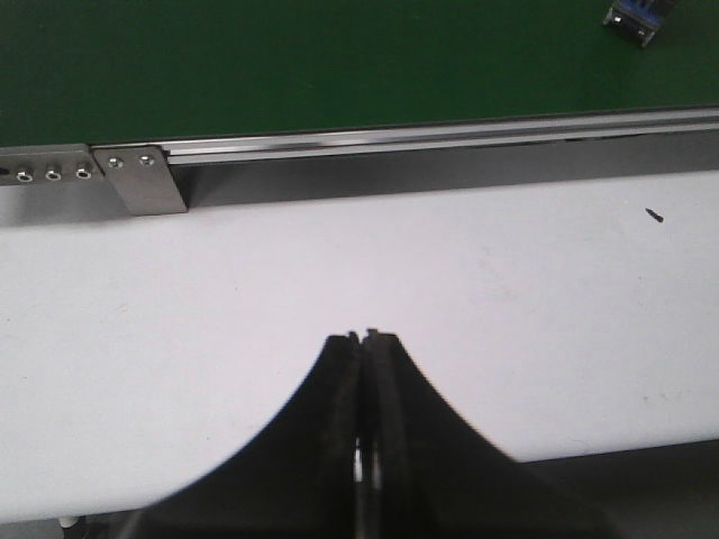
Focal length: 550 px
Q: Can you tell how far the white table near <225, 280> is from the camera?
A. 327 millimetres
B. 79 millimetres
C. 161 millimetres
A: A. 327 millimetres
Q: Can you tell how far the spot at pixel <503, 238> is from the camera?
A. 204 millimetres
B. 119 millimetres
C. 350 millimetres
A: C. 350 millimetres
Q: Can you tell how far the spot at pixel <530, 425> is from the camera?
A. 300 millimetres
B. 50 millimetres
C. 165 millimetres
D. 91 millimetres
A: A. 300 millimetres
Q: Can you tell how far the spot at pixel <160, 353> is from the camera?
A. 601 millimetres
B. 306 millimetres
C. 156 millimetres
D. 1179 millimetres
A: B. 306 millimetres
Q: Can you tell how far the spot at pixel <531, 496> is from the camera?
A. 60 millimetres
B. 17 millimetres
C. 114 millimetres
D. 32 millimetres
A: A. 60 millimetres
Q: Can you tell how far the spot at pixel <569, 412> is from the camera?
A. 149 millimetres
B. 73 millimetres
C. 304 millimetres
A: C. 304 millimetres
